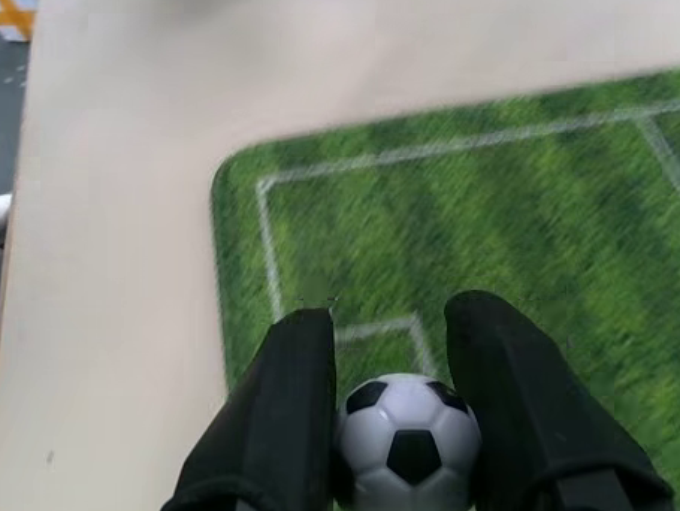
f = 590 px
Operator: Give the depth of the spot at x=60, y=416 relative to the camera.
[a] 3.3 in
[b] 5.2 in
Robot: b
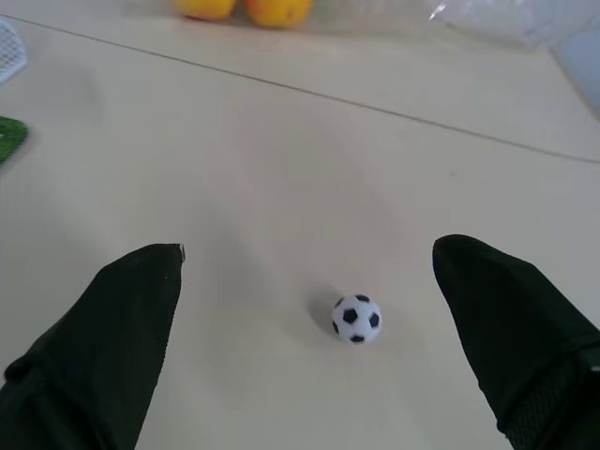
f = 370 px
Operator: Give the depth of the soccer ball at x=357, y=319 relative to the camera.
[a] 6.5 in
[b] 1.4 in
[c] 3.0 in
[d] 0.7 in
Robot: a
